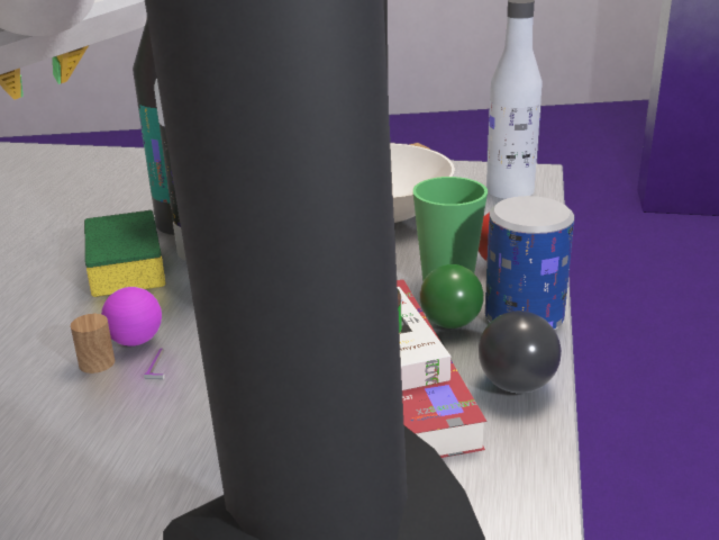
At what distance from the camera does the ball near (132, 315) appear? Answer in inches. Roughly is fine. 30
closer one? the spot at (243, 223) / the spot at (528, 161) spot at (243, 223)
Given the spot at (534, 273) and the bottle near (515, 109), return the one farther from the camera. bottle near (515, 109)
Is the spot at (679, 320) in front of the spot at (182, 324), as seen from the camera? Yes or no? No.
